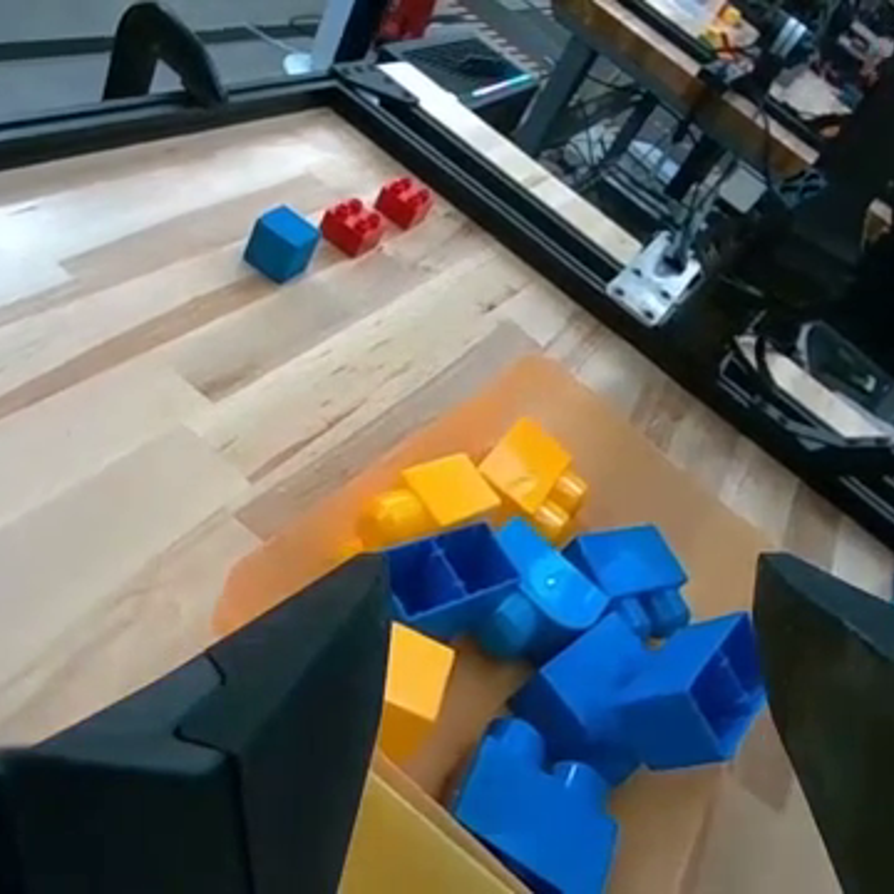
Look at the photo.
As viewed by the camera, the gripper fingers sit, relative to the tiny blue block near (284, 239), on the right.
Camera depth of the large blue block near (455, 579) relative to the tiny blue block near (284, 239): closer.
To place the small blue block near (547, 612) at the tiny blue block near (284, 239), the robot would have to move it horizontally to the left in the image.
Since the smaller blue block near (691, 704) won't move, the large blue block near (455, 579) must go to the right in the image to meet it.
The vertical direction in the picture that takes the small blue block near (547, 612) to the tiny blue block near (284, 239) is up.
